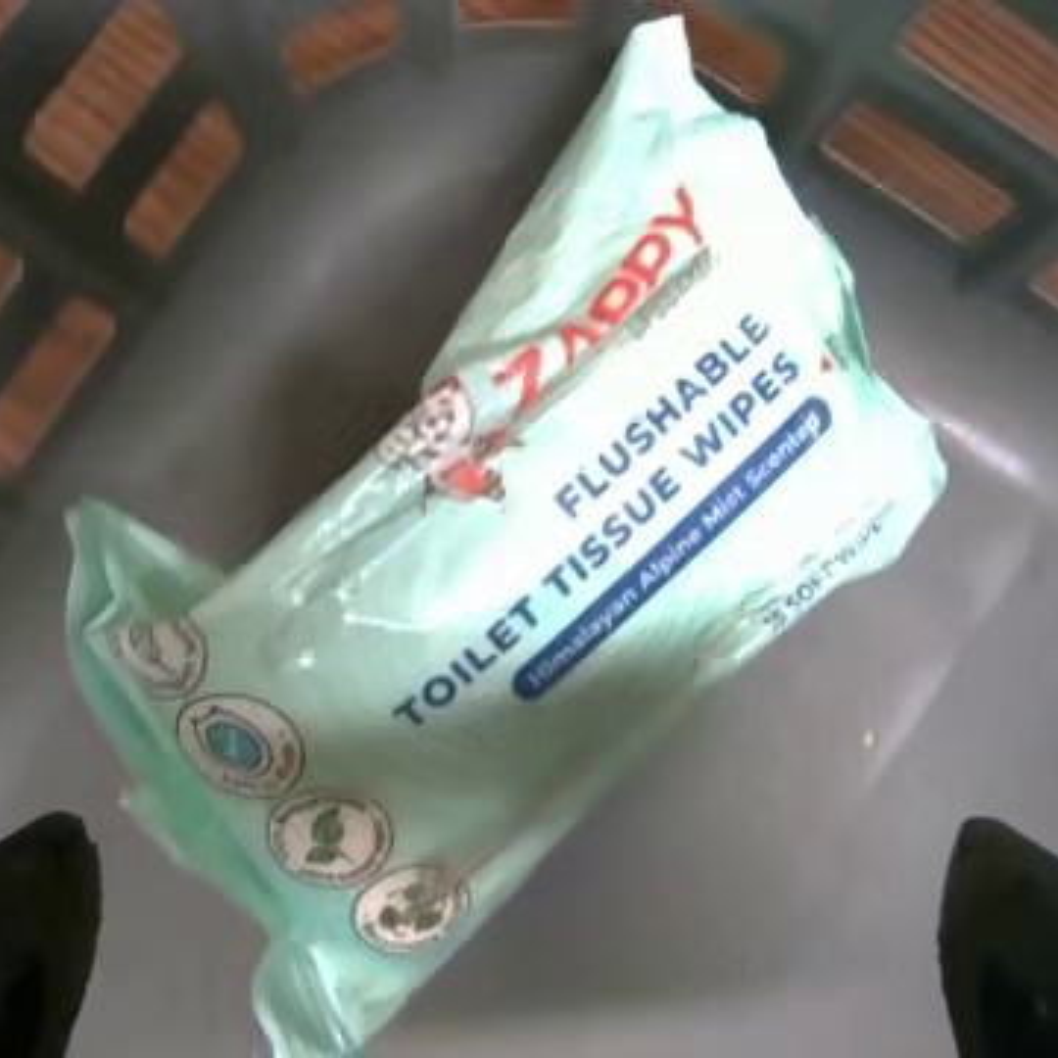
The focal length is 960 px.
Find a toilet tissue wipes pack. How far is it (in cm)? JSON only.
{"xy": [506, 559], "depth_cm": 10.5}
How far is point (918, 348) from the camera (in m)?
0.148
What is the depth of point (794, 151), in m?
0.139
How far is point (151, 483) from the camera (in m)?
0.147
